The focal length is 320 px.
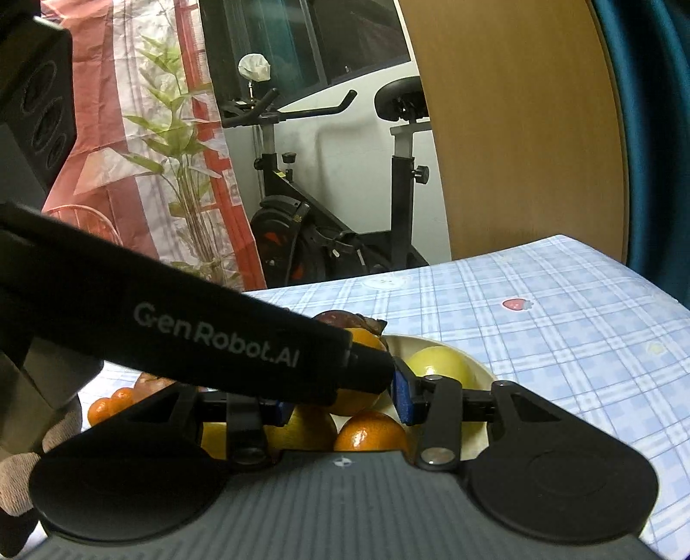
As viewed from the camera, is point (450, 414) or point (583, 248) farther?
point (583, 248)

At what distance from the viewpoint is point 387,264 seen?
1.060m

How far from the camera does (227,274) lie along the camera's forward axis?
1.155 metres

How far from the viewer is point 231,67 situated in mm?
1446

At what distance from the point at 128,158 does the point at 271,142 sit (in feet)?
1.779

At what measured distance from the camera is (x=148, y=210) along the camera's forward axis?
0.903 metres

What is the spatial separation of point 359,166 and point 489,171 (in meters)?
0.892

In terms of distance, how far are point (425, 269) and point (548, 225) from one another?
217mm

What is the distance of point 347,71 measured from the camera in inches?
47.85

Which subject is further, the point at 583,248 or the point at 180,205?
the point at 180,205

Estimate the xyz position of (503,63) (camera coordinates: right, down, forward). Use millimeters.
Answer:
(234, -319, 338)

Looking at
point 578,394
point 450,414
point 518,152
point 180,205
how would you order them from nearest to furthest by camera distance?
point 450,414
point 578,394
point 518,152
point 180,205

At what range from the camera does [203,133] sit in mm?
1010

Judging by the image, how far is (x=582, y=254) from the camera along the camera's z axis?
329mm

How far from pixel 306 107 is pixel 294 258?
26.35 inches

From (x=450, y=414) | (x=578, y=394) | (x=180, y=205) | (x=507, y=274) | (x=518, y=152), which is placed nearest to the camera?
(x=450, y=414)

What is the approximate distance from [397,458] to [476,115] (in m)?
0.494

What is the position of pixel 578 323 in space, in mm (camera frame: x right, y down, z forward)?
(201, 33, 219)

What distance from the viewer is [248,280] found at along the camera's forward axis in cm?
122.5

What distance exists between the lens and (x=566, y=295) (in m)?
0.261

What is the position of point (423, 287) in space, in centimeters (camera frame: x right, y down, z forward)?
(9.4, 0.2, 36.2)

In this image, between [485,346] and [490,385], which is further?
[485,346]

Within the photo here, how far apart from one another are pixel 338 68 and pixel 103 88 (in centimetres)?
100.5
